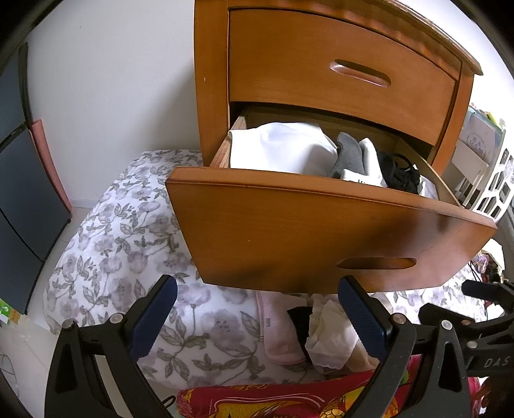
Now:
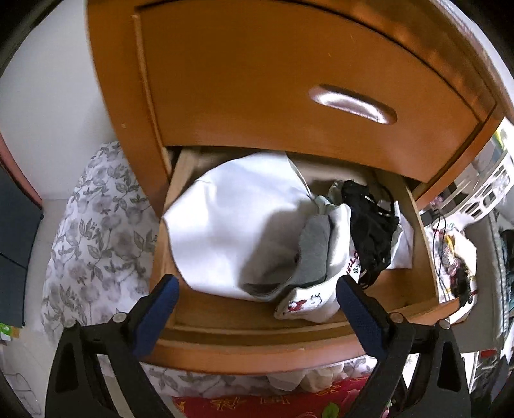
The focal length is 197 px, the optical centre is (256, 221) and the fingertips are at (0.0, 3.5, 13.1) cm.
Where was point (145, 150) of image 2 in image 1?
[216, 104]
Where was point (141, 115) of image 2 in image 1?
[219, 73]
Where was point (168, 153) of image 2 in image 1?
[229, 113]
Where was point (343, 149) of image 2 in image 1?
[358, 108]
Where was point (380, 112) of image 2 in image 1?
[378, 78]
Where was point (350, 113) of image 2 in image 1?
[357, 80]
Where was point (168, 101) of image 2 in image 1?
[240, 66]
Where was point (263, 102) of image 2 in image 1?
[301, 71]
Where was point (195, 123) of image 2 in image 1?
[256, 83]
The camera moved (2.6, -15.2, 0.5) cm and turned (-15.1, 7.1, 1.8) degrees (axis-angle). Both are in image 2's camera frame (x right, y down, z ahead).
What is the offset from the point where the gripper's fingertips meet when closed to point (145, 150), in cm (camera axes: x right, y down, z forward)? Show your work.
Match in image 1: (216, 104)
Lens distortion: too large to triangulate
Estimated depth ≈ 17.9 cm
Right of the camera ≈ -12.0 cm
Down from the camera ≈ -7.6 cm
From the fingertips = (right, down, depth) − fingertips = (-12.0, -7.6, 17.9) − (0.0, 3.5, 13.1) = (-12.0, -11.1, 4.8) cm
Between the fingers? no
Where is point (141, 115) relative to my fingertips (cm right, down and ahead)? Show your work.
Match in image 1: (219, 73)
Lens distortion: too large to triangulate
Estimated depth ≈ 14.0 cm
Right of the camera ≈ -10.6 cm
Down from the camera ≈ -9.7 cm
From the fingertips = (right, down, depth) − fingertips = (-10.6, -9.7, 14.0) − (0.0, 3.5, 13.1) = (-10.6, -13.2, 0.9) cm
Between the fingers? no
